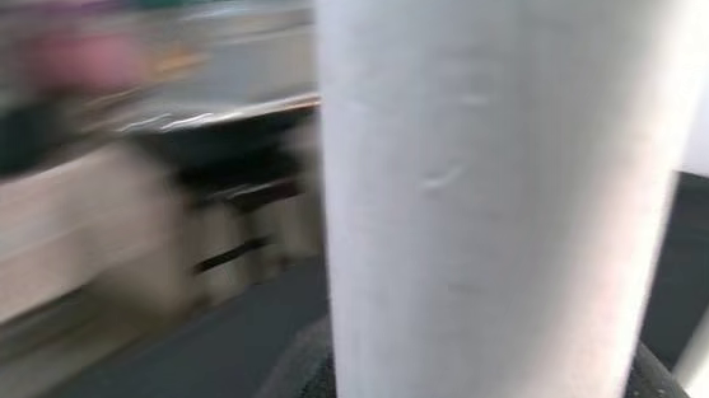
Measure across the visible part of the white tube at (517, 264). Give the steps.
Actual size ≈ 3.7 cm
Edges: (330, 264), (652, 264)
Apparent size = 652 - 330 = 322 px
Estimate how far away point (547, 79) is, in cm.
5.2
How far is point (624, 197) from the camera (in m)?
0.06
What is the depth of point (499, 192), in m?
0.06
